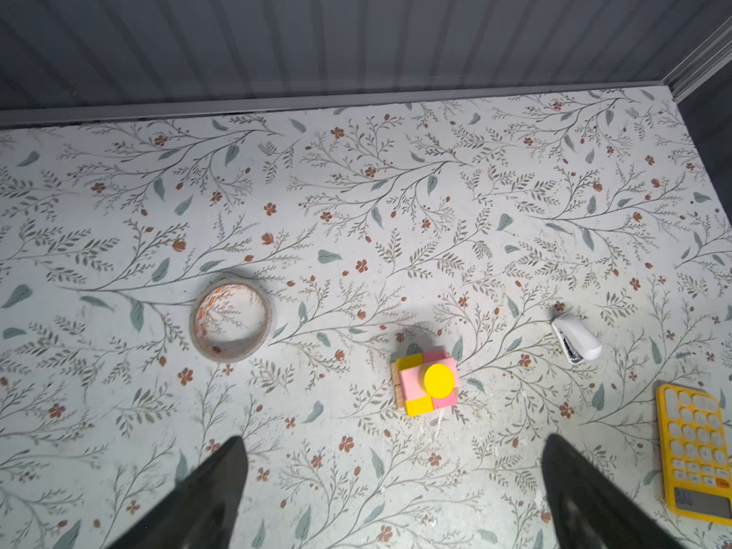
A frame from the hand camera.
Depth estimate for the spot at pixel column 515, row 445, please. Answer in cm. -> Approx. 37.6 cm
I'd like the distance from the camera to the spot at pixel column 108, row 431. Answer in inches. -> Approx. 14.6 in
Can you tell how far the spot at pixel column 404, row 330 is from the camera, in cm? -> Approx. 40.7 cm
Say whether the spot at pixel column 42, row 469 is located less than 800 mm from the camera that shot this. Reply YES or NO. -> YES
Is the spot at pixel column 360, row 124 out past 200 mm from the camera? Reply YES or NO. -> YES
